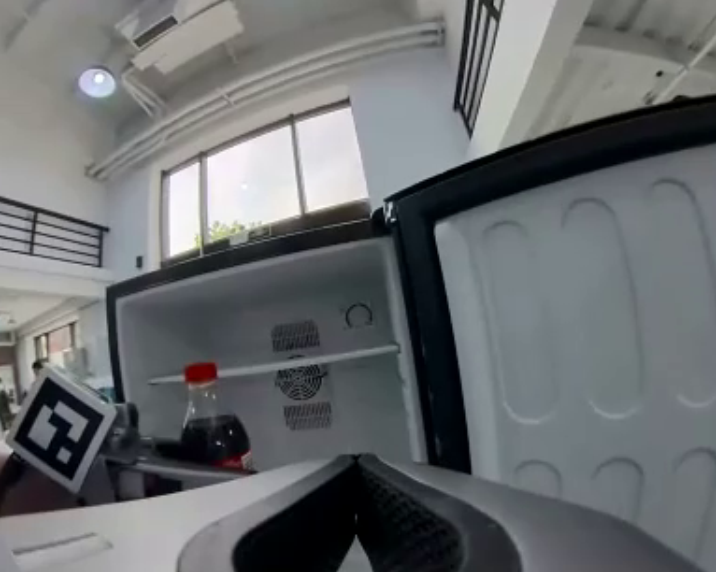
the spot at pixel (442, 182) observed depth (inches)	8.3
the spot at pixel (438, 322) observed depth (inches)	8.3
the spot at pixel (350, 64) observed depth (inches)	135.2
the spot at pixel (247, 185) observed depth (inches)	158.3
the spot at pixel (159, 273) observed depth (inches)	12.3
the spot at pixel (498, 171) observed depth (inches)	7.3
